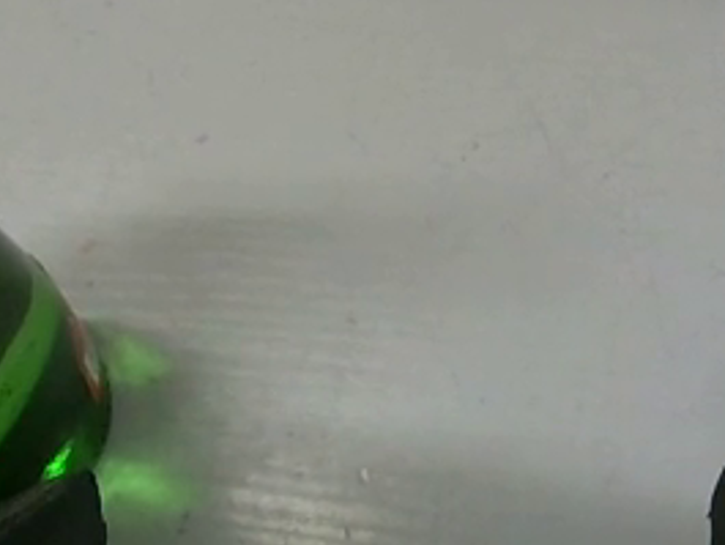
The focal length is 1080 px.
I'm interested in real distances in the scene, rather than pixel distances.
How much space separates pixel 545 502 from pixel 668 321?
0.054 m

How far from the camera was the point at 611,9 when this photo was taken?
0.293 metres

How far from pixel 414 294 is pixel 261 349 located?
4.0cm

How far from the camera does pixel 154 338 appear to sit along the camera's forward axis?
0.904ft

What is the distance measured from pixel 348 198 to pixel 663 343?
8.8 centimetres

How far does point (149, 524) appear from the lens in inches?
10.07

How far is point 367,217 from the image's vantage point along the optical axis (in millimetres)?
280

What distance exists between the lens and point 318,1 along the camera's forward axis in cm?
30.9

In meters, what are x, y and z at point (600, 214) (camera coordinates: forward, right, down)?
(0.270, 0.060, -0.014)

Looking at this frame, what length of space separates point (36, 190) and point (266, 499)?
10.9 cm

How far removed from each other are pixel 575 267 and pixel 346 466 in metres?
0.075

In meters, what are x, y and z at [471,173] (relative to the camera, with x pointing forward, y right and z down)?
(0.280, 0.029, -0.025)

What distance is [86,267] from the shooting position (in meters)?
0.287

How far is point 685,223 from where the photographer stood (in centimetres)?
26.5

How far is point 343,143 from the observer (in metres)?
0.290

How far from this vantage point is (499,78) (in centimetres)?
29.0

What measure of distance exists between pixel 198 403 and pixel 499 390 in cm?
7.4

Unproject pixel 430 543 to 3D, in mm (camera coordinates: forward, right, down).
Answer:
(244, 16, 62)
